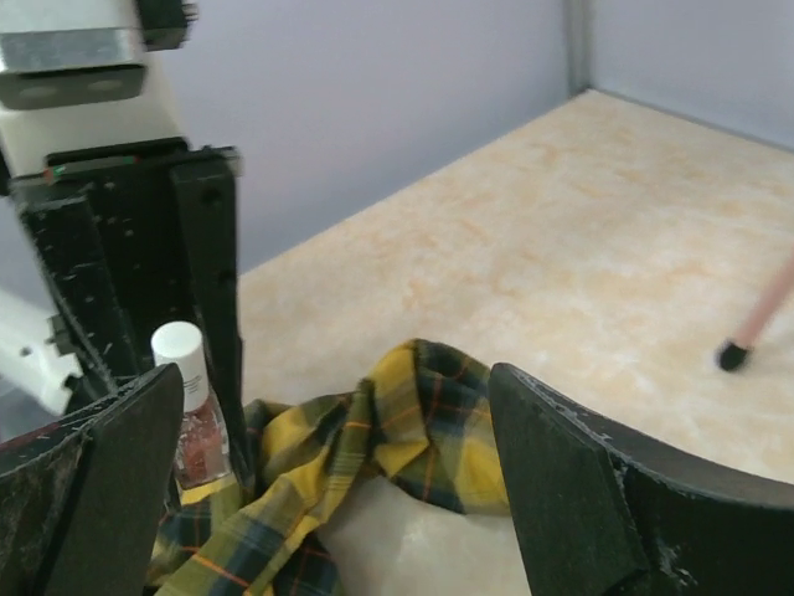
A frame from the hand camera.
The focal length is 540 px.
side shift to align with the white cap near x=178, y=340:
Left 51 mm
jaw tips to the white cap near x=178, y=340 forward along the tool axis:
21 mm
